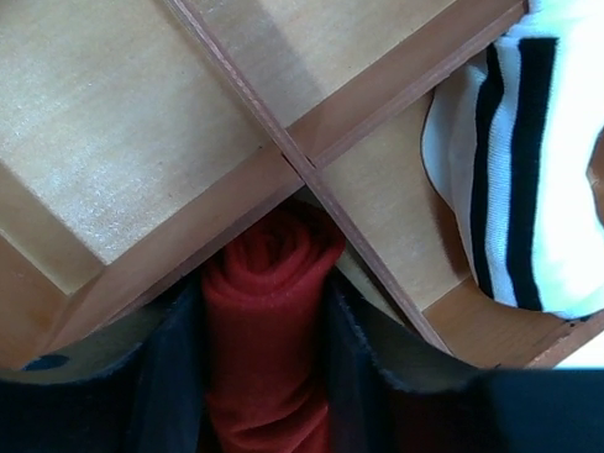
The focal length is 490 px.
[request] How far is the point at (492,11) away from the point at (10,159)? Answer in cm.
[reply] 13.1 cm
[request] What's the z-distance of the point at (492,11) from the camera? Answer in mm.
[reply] 109 mm
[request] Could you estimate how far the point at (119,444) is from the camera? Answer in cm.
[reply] 6.5 cm
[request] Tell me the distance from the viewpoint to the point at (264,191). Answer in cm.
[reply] 11.2 cm
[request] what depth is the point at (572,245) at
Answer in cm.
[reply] 12.4 cm
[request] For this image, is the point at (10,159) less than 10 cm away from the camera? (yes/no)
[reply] no
